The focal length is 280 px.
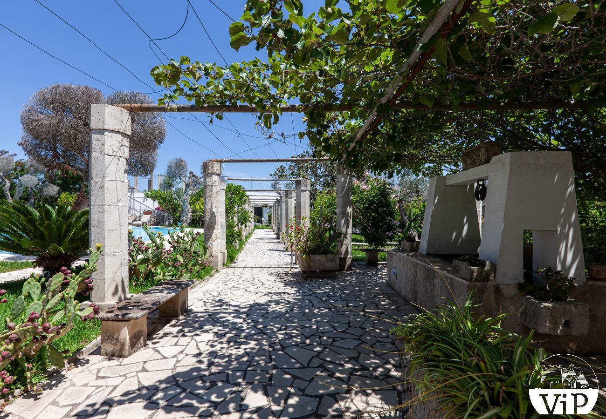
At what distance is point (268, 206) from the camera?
116 ft

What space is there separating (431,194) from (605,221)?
2.87 metres

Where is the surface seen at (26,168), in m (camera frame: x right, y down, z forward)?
(-19.73, -2.91, 19.81)

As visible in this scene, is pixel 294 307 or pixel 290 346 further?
pixel 294 307

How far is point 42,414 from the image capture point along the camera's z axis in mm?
2283

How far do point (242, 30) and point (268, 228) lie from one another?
3398cm

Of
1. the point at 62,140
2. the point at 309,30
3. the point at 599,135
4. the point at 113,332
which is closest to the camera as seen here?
the point at 309,30

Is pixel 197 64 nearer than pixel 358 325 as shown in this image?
Yes

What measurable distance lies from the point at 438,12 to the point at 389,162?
3.91 metres

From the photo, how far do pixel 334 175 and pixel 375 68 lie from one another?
1795 cm

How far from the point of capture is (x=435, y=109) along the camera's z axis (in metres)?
3.56

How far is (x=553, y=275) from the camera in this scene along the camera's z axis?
3178 mm

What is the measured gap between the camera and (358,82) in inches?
138

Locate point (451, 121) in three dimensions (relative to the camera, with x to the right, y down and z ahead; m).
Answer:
(2.35, -1.40, 4.40)

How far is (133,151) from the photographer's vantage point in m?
17.4

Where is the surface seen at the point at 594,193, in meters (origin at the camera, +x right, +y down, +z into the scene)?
(5.28, -0.28, 5.03)

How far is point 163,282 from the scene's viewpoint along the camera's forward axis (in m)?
4.72

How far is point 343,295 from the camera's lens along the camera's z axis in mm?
5695

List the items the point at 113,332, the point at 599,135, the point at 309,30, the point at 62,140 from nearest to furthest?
the point at 309,30 < the point at 113,332 < the point at 599,135 < the point at 62,140

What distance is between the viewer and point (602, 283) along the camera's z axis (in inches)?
131

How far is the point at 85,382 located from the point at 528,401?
360 centimetres

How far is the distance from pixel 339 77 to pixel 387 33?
0.63m
